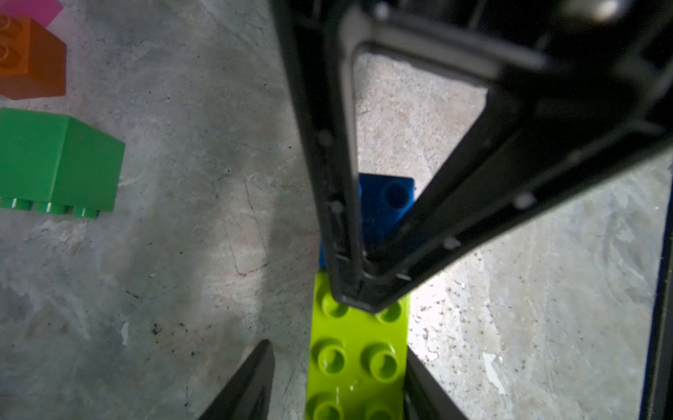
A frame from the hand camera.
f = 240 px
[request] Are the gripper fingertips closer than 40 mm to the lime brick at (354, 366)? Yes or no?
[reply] Yes
